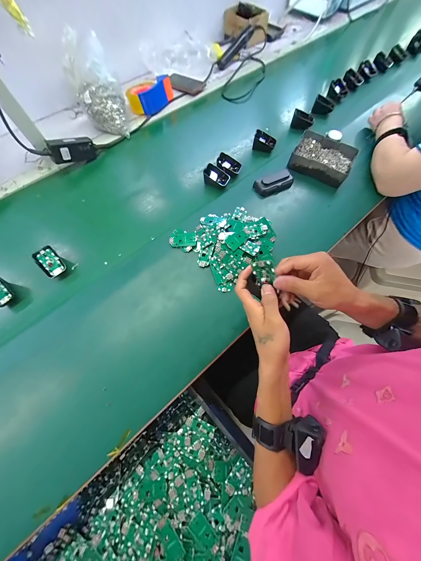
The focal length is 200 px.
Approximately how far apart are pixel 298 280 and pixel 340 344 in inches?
13.77

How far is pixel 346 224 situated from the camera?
61.4cm

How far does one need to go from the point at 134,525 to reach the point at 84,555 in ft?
0.335

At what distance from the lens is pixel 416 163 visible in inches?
20.35

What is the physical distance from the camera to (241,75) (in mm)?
864

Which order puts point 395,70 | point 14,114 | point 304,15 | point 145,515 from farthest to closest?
point 304,15 > point 395,70 > point 14,114 > point 145,515

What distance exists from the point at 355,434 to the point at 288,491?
0.137m

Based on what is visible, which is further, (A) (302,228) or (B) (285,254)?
(B) (285,254)

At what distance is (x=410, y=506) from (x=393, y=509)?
14 millimetres

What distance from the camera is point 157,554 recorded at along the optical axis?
0.372m

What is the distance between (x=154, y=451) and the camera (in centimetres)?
42.4

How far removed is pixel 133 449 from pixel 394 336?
0.529 meters

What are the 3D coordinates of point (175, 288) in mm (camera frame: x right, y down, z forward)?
(-79, 18, 450)

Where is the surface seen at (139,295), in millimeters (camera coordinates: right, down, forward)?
(-158, 34, 450)

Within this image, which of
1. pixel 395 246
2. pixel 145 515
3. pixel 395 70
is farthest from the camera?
pixel 395 70

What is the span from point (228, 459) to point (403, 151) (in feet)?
2.803

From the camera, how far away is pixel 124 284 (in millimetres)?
456

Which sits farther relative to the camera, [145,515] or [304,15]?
[304,15]

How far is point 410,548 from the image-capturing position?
13.4 cm

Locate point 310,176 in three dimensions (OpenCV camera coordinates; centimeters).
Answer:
(29.1, -30.1, 58.3)

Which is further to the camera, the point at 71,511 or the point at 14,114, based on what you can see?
the point at 14,114

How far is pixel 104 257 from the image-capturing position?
1.596 feet

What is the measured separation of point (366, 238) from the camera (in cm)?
70.5
